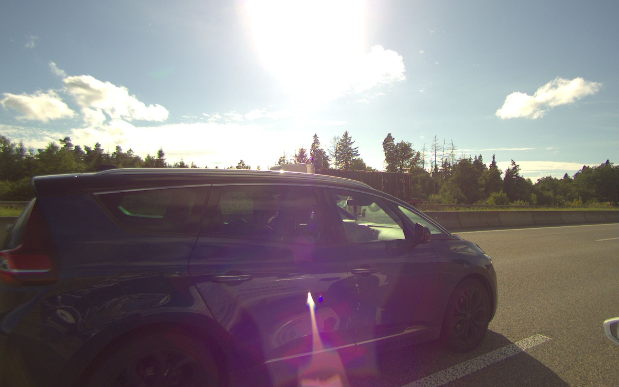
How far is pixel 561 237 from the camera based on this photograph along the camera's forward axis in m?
12.0

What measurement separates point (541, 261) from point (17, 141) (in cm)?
7681

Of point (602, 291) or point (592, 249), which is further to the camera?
point (592, 249)

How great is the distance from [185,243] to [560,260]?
29.3 ft

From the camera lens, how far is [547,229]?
1473 centimetres

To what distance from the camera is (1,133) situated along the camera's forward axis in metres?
64.2

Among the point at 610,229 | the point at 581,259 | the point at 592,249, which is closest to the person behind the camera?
the point at 581,259

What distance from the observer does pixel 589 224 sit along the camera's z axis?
18177 millimetres

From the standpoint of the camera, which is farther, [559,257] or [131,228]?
[559,257]

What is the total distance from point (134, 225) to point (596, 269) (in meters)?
8.72

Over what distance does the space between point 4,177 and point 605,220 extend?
74.6 meters

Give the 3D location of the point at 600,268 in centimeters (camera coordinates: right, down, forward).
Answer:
(624, 151, 685)

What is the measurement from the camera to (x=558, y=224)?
59.1 feet

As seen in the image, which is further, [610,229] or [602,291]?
[610,229]

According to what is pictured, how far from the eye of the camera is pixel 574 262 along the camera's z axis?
7437 mm

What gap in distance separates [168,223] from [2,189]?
208ft

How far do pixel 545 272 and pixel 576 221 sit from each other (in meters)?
19.1

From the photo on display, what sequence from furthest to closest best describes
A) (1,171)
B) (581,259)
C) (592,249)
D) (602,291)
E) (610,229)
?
(1,171), (610,229), (592,249), (581,259), (602,291)

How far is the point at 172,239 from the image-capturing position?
5.94 ft

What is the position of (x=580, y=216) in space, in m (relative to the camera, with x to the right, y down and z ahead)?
(19.27, 1.40, 22.78)

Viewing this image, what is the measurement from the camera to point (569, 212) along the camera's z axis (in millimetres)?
22195

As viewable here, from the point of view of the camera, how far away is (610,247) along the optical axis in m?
9.80

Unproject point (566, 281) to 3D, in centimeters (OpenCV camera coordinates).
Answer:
(459, 148, 573)
